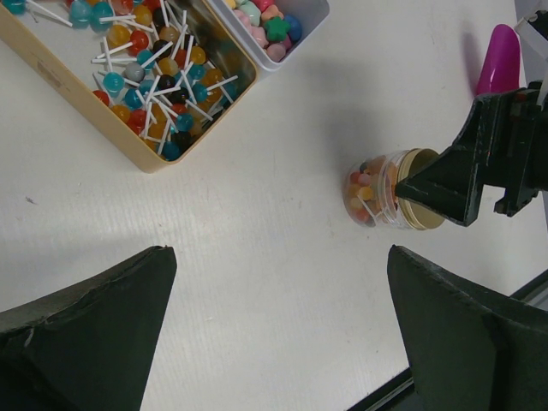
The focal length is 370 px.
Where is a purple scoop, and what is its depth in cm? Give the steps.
Location: (503, 60)
Opposite edges: (484, 59), (519, 62)
Size in the image = sqrt((519 - 484)**2 + (62 - 59)**2) = 35 px
Physical size ~ 5.2 cm
Depth = focal length * physical size / size in the image = 370 * 5.2 / 35 = 55.0 cm
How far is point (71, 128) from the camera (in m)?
0.26
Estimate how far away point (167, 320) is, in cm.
29.3
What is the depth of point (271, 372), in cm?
34.4
